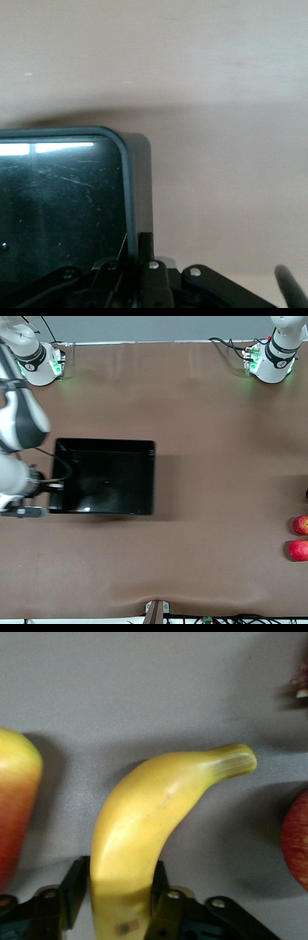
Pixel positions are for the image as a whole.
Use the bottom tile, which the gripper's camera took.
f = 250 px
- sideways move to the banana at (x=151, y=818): right by 1.9 centimetres
